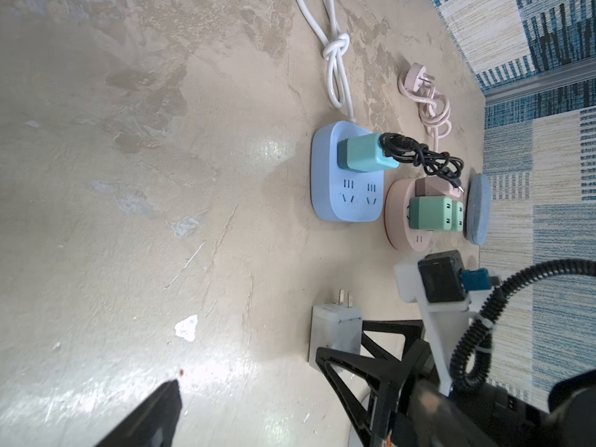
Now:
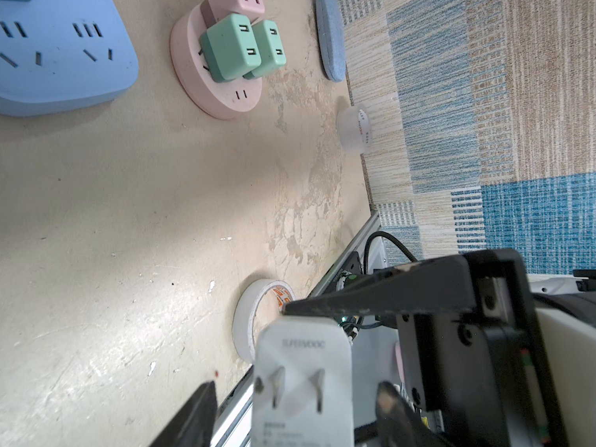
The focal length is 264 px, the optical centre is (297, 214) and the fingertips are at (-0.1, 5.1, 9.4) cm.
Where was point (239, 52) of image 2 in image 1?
[442, 219]
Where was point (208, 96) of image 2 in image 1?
[402, 235]
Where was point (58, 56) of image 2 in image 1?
[358, 199]
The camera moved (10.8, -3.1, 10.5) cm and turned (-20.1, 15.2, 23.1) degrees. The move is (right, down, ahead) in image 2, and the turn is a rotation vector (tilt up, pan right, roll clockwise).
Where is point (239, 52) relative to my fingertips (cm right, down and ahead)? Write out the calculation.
In image 1: (442, 219)
Lens distortion: small
With the camera's turn undone = (442, 219) rotated by (20.1, -15.2, -23.1) degrees = (343, 85)
Shift in x = 343 - 239 = 104 px
Pixels from centre = 343 - 297 = 46 px
Depth = (focal length × move right - pixels from centre × move ahead) / shift = (264 × 10.8 - 46 × 10.5) / 104 = (2851.2 - 483) / 104 = 2368.2 / 104 = 22.8 cm
Right of the camera ≈ -4.9 cm
Down from the camera ≈ -13.1 cm
From the fingertips = (right, down, depth) - fingertips = (-4.9, -13.1, 22.8) - (-0.1, 5.1, 9.4) = (-4.8, -18.2, 13.4) cm
If I closed now, would that point be between the fingertips? no
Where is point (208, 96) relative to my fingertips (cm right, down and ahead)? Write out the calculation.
In image 1: (402, 235)
Lens distortion: small
With the camera's turn undone = (402, 235) rotated by (20.1, -15.2, -23.1) degrees = (313, 115)
Shift in x = 313 - 208 = 105 px
Pixels from centre = 313 - 297 = 16 px
Depth = (focal length × move right - pixels from centre × move ahead) / shift = (264 × 10.8 - 16 × 10.5) / 105 = (2851.2 - 168) / 105 = 2683.2 / 105 = 25.6 cm
Right of the camera ≈ -8.5 cm
Down from the camera ≈ -10.6 cm
From the fingertips = (right, down, depth) - fingertips = (-8.5, -10.6, 25.6) - (-0.1, 5.1, 9.4) = (-8.4, -15.7, 16.2) cm
If I closed now, would that point be between the fingertips? no
